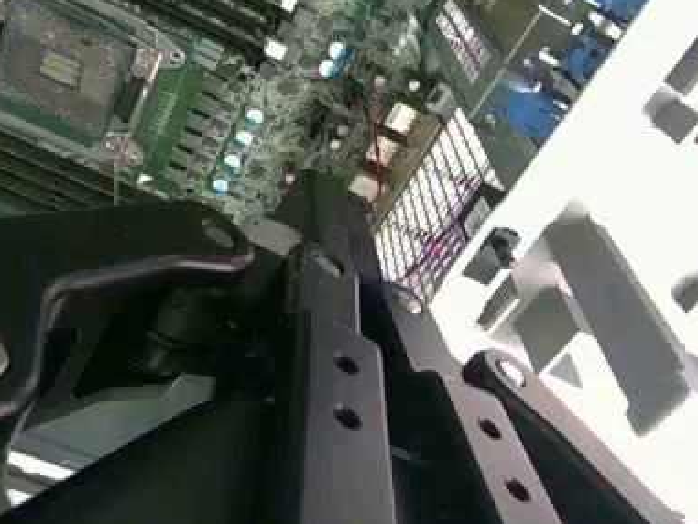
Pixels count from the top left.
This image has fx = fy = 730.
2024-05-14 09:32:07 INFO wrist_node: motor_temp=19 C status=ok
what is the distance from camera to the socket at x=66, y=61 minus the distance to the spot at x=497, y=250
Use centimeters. 10.7 centimeters
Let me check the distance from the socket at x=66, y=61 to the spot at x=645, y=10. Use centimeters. 25.1 centimeters
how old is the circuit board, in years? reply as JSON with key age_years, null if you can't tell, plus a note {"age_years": null, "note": "can't tell the board's age from a photo"}
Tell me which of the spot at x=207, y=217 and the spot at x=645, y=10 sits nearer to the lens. the spot at x=207, y=217
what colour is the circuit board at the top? Green
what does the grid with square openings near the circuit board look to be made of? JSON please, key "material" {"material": "metal"}
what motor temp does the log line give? 19 C
